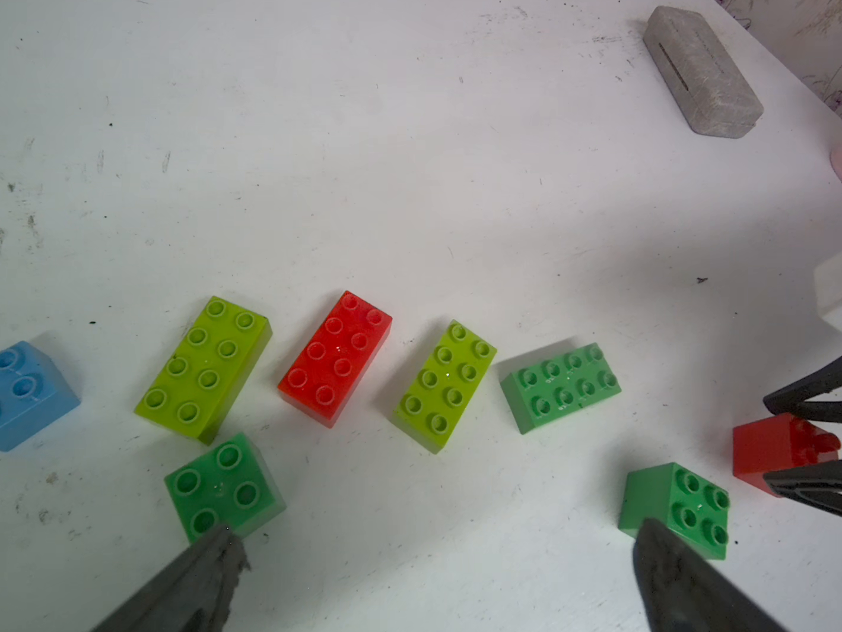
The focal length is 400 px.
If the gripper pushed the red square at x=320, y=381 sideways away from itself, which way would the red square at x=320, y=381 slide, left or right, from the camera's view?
left
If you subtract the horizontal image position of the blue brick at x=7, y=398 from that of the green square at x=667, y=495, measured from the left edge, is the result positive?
yes
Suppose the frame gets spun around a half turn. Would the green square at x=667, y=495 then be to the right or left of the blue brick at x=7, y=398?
left
